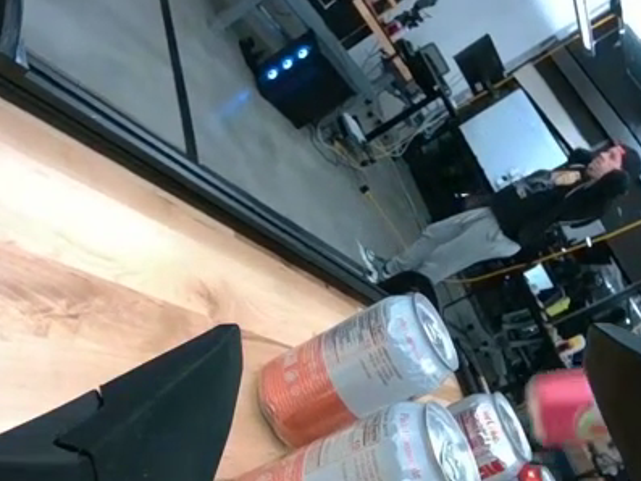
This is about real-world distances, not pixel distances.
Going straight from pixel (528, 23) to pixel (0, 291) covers 4.2 m.
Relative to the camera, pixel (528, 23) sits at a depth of 3.7 m.
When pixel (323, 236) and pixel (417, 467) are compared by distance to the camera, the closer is pixel (417, 467).
